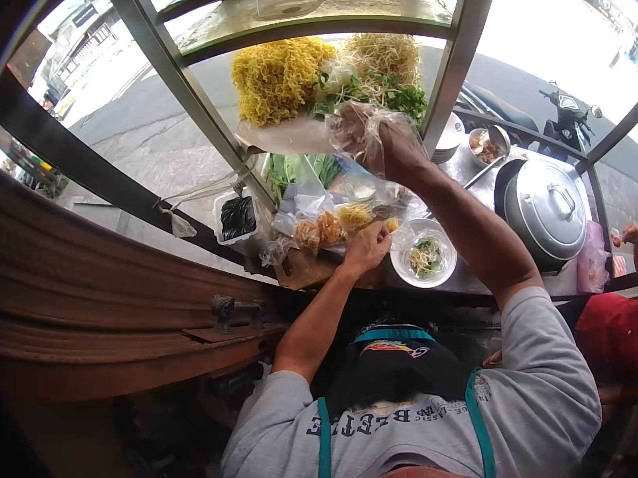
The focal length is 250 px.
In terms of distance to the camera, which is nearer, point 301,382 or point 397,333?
point 301,382

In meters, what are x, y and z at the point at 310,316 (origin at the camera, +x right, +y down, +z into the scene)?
(-0.018, 0.146, 0.449)

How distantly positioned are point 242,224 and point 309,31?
41.6 centimetres

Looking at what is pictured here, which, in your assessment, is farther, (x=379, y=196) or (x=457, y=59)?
(x=379, y=196)

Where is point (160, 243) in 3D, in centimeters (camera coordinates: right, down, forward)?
(-143.1, 4.8, 188.3)

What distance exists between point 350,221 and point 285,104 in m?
0.329

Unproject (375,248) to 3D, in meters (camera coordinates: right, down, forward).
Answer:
(0.116, 0.021, 0.493)

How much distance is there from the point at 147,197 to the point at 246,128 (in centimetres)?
24.2

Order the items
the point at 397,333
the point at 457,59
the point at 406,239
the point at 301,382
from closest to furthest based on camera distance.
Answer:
the point at 457,59, the point at 301,382, the point at 406,239, the point at 397,333

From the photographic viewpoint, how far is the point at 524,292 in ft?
0.735

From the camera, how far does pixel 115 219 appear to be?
69.23 inches

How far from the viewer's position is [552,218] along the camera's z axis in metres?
0.461

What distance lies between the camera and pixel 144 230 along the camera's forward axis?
1974mm

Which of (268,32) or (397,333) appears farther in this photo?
(397,333)

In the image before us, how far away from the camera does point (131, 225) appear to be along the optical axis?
2.064 meters

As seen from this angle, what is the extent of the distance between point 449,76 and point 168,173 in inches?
127.90

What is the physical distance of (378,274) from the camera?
24.03 inches

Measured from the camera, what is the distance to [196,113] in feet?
1.000

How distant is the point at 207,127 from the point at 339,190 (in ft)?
1.333

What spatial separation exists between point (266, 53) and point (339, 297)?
51.5cm

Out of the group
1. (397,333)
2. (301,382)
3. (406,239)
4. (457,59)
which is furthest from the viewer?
(397,333)

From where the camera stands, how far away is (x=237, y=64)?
378 millimetres

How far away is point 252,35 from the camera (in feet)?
0.696
